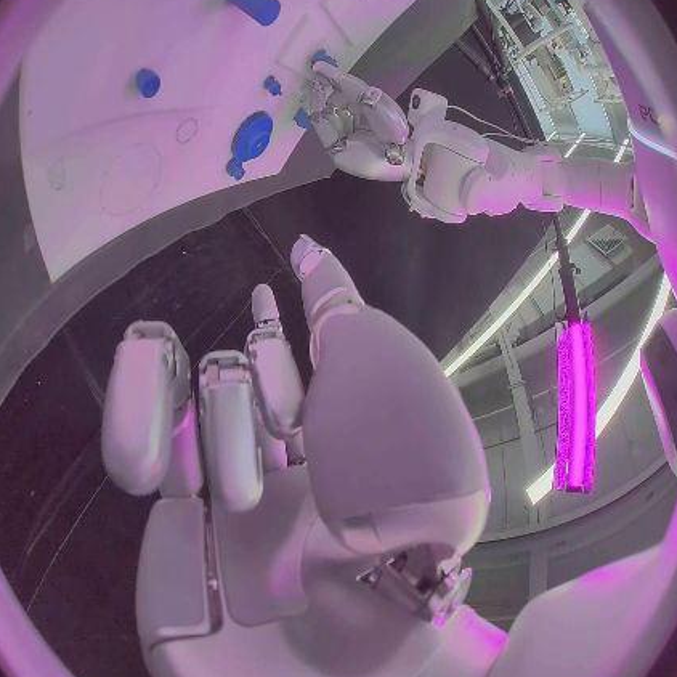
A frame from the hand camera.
As the crow flies, the surface at column 480, row 387 to the surface at column 244, row 305 is 113.2 inches.
The camera's distance to the surface at column 480, row 387 comes out to 98.0 inches.
Looking at the surface at column 227, row 140 and the surface at column 244, row 305, the camera sits closer to the surface at column 227, row 140.
From the viewpoint, the surface at column 448, row 262 is farther than the surface at column 228, row 342 by approximately 12.3 inches.
The camera's distance to the surface at column 235, row 244 comes out to 30.0 inches.
The depth at the surface at column 342, row 191 is 34.5 inches.
